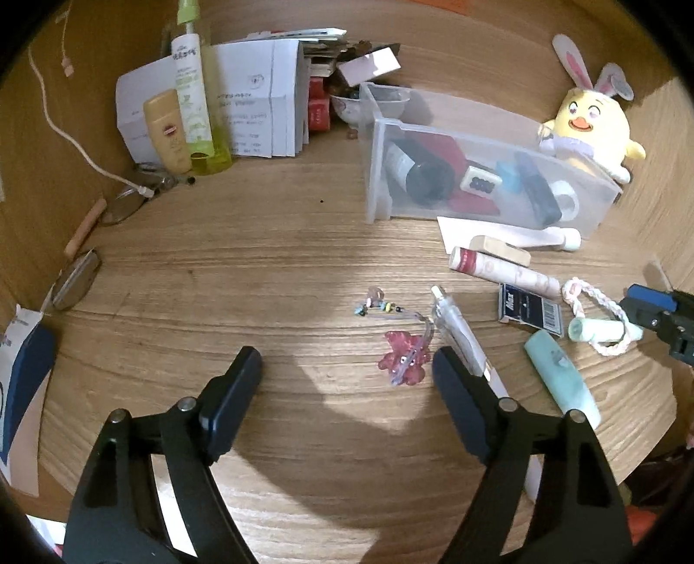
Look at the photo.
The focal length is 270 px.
<question>Hey, which is nearer the camera, the navy box at (x=529, y=308) or the tan bottle at (x=167, y=130)? Return JSON.</question>
<answer>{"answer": "navy box"}</answer>
<question>Check which of the white tube at (x=512, y=230) and the spot at (x=423, y=155) is farther from the camera. Return JSON.</question>
<answer>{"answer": "white tube at (x=512, y=230)"}</answer>
<question>Camera distance of the wooden desk at (x=243, y=278) (centimetres)? Return JSON.</question>
<answer>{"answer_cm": 15.5}</answer>
<question>What's the spatial distance between the pink charm at (x=401, y=358) and the spot at (x=397, y=204) (centimetres)? Return JSON.</question>
<answer>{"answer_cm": 10.9}</answer>
<question>Find the depth of the pen at (x=456, y=330). Report lengths in centimetres. Return JSON.</question>
<answer>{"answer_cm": 12.8}</answer>
<question>Which of these two is further from the camera: the pink charm at (x=401, y=358), the green spray bottle at (x=195, y=100)? Return JSON.</question>
<answer>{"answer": "green spray bottle"}</answer>
<question>The spot at (x=271, y=73) or the spot at (x=272, y=162): which one is nearer the camera? Return JSON.</question>
<answer>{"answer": "spot at (x=271, y=73)"}</answer>
<question>In terms of depth, which comes first from the camera: the spot at (x=303, y=354) or the spot at (x=397, y=204)? Return JSON.</question>
<answer>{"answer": "spot at (x=303, y=354)"}</answer>
